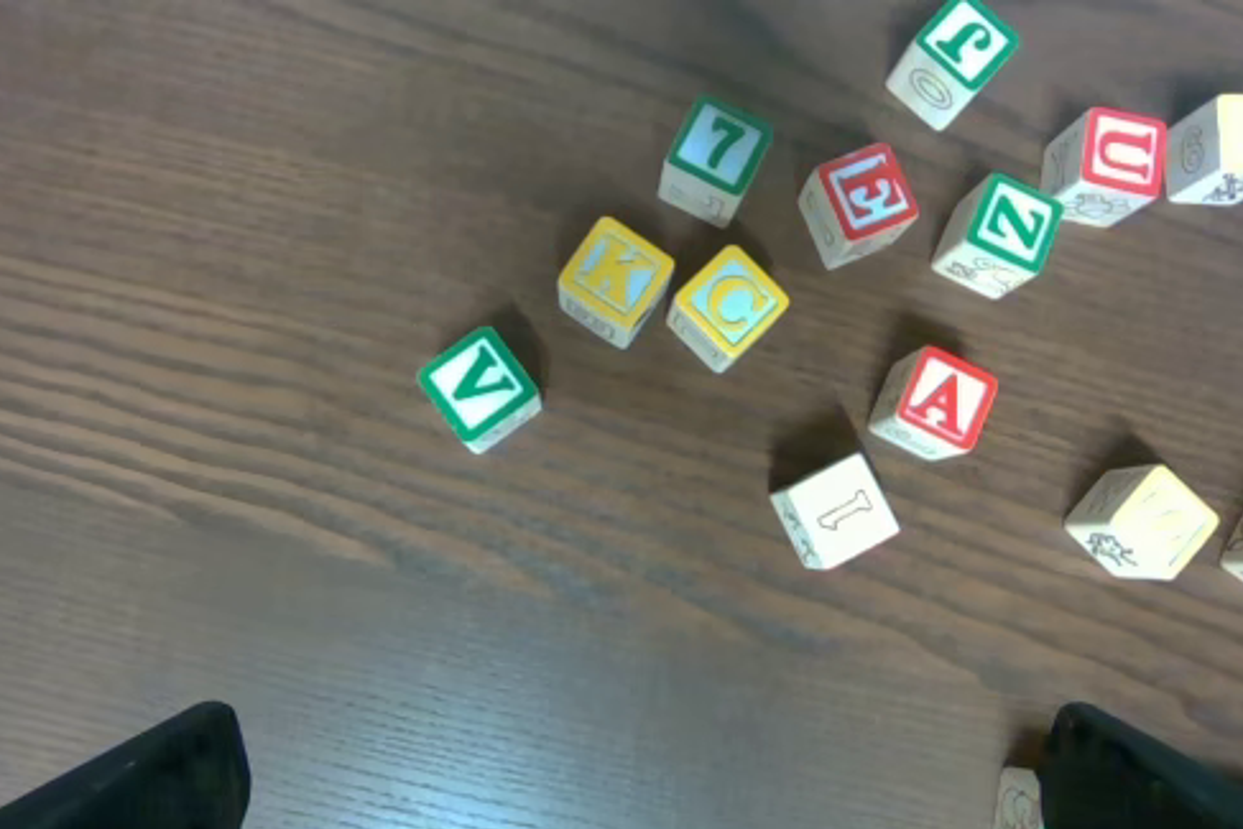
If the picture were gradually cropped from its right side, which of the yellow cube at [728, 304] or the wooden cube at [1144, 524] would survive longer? the yellow cube
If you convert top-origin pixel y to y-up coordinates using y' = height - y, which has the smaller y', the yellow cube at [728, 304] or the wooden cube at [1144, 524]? the wooden cube
